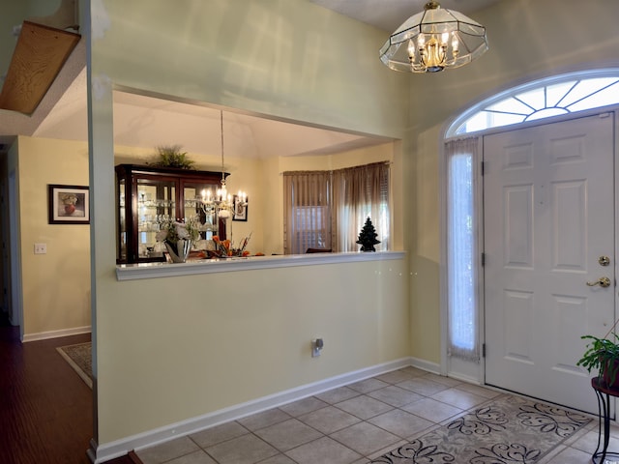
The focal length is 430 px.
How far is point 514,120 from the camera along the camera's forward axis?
11.6 ft

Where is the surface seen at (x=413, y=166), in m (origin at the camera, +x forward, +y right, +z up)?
(4.22, 1.03, 0.65)

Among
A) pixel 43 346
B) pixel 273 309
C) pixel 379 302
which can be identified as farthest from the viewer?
pixel 43 346

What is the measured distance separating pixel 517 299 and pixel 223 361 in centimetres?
237

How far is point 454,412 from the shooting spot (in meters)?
3.15

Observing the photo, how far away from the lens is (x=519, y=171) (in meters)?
3.43

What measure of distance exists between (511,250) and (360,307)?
1.38 metres

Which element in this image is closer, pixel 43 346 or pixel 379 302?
pixel 379 302

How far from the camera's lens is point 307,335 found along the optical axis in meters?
3.55

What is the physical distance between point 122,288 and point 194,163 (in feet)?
13.3

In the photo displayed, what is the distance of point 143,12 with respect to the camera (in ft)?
8.76

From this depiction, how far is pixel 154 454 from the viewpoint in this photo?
2.59 meters

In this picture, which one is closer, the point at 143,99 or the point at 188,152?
the point at 143,99

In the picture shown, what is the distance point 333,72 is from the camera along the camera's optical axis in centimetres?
370

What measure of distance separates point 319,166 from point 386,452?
4378mm

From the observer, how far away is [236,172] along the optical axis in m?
6.73

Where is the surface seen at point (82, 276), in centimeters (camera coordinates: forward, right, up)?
(546, -291, -58)

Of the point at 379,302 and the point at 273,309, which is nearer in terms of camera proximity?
the point at 273,309

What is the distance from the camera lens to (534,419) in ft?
9.91

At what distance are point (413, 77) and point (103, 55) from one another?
289cm

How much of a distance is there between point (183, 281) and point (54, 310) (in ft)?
11.4

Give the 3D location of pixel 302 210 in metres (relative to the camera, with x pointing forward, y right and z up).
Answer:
(6.36, -0.11, 0.32)

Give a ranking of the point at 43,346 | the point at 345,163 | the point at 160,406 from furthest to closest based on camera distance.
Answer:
the point at 345,163 → the point at 43,346 → the point at 160,406
